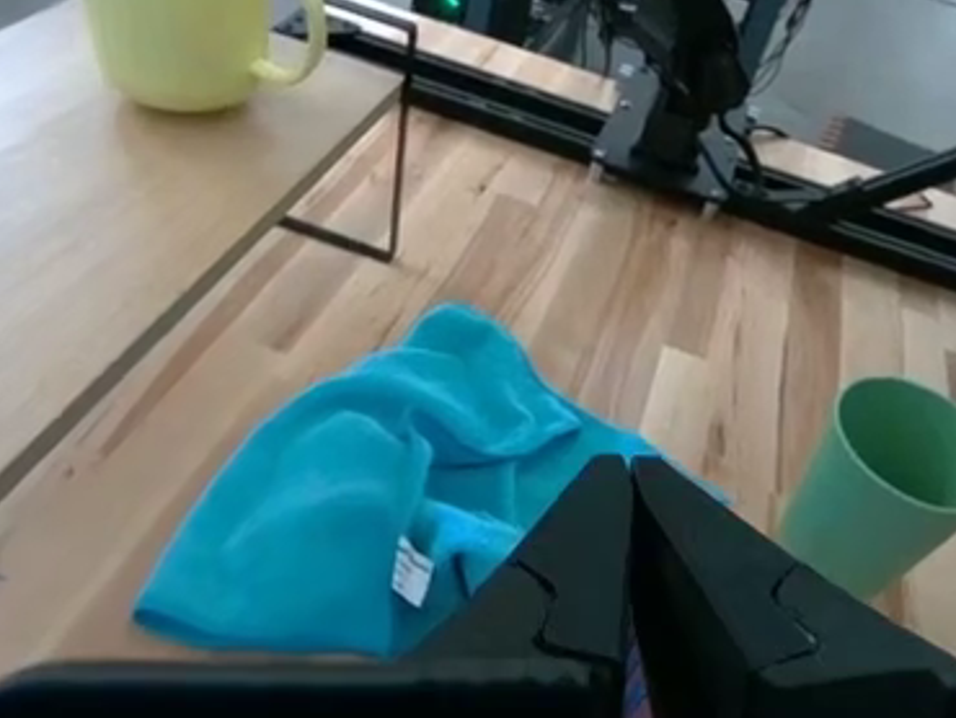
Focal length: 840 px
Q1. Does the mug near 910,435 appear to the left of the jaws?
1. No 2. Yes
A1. 1

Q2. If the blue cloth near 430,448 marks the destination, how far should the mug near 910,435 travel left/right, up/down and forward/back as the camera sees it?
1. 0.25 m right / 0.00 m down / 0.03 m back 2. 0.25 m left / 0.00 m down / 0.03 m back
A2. 2

